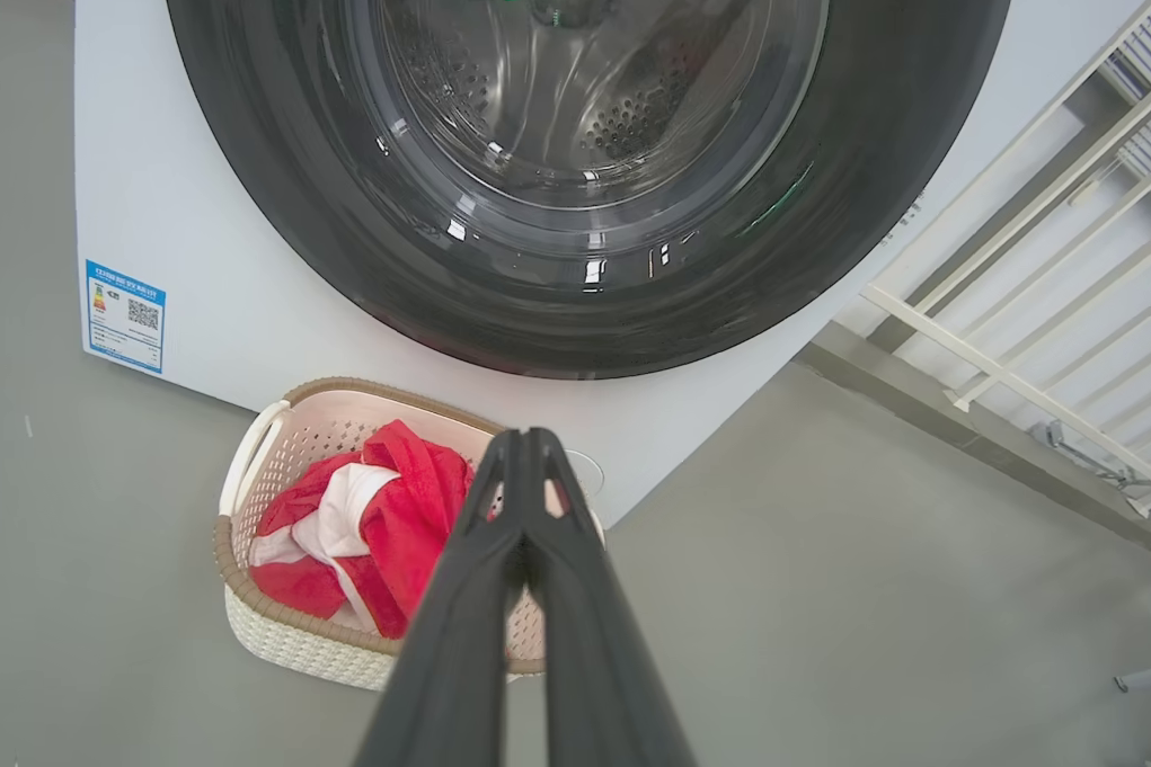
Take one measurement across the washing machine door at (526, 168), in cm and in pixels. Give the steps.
Real span ~ 48.2 cm
Opposite edges: (233, 168), (936, 168)
Span in the image = 936 - 233 = 703 px
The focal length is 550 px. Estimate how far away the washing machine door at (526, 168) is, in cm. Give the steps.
Depth = focal length * real span / span in the image = 550 * 48.2 / 703 = 37.7 cm
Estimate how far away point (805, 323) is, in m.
0.471
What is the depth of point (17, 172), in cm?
58.9
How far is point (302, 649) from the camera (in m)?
0.416
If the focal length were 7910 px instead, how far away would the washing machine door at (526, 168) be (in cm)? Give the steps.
Depth = focal length * real span / span in the image = 7910 * 48.2 / 703 = 542.3 cm
